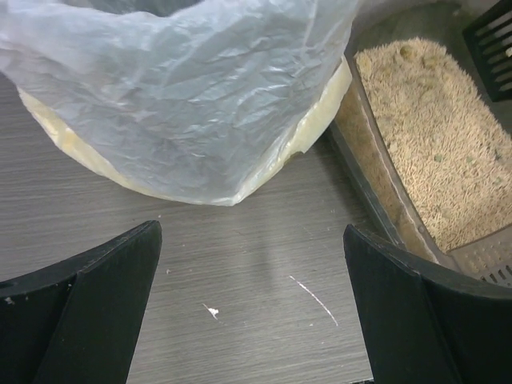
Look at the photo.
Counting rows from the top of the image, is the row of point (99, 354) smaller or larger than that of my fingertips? larger
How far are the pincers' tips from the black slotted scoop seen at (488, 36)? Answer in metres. 0.370 metres
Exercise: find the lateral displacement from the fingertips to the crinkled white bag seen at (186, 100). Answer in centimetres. left by 2.8 centimetres
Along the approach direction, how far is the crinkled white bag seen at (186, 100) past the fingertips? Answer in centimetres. 3.7 centimetres
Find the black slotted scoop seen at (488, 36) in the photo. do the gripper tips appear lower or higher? lower
